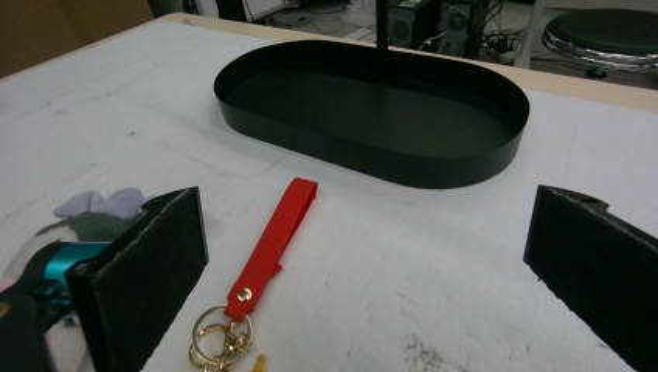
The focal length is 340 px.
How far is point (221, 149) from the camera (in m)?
0.303
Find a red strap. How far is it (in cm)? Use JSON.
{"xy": [261, 267], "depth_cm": 19.9}
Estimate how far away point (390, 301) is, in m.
0.188
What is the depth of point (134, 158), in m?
0.305
